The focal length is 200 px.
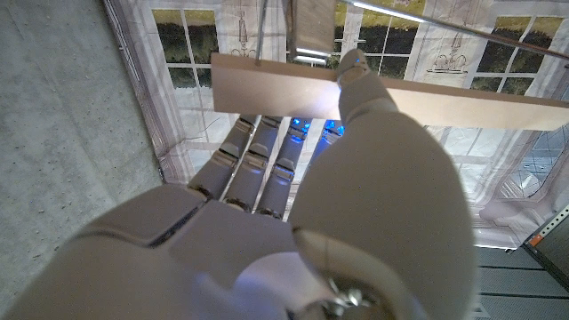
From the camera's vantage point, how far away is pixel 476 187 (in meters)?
0.728

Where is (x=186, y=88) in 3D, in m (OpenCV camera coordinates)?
(-0.322, -0.229, 0.625)

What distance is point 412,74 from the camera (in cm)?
56.3

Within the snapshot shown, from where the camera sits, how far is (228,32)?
1.764ft

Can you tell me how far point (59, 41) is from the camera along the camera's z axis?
1.525 ft

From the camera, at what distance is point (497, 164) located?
68.0 cm

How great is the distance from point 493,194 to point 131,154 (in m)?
1.327

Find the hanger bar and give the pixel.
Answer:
(427, 98)

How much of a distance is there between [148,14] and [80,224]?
55.1cm

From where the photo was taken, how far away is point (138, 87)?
629 mm

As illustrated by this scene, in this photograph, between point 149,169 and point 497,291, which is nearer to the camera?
point 149,169

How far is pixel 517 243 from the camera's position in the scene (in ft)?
2.791

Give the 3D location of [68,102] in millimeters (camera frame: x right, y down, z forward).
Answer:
(-544, -147, 490)

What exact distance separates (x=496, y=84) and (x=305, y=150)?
57.5cm

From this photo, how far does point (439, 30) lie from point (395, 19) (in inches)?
4.80

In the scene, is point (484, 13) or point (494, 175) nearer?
point (484, 13)

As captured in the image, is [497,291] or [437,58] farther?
[497,291]

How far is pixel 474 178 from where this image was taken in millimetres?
711
